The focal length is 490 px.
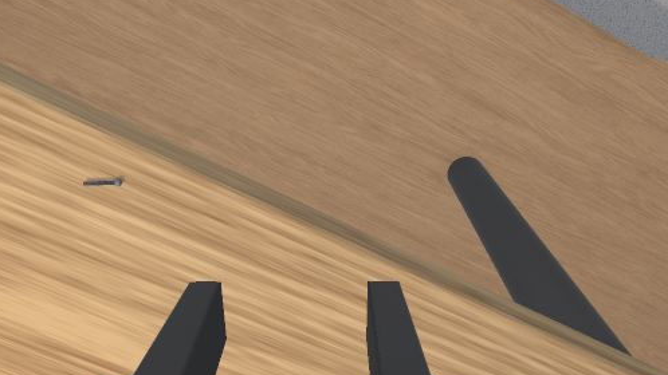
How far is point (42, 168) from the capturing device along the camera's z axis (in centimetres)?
32.7

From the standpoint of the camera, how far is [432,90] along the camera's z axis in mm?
1130

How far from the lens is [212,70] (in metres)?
1.123

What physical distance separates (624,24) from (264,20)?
726 mm

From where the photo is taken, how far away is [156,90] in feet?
3.751

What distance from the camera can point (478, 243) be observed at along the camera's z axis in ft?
4.199

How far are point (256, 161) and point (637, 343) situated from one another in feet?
3.898

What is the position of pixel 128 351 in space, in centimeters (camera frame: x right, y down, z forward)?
(-16.2, 12.9, 38.4)

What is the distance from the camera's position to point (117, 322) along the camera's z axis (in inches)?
14.70

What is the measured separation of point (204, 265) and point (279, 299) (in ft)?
0.197

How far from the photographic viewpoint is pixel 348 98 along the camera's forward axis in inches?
44.93

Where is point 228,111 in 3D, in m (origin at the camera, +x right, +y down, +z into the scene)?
(-0.251, -0.181, 1.159)

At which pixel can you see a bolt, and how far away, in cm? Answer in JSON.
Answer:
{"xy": [103, 182], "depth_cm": 32.6}

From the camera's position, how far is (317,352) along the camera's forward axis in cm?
38.1

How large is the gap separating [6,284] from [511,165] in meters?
1.083
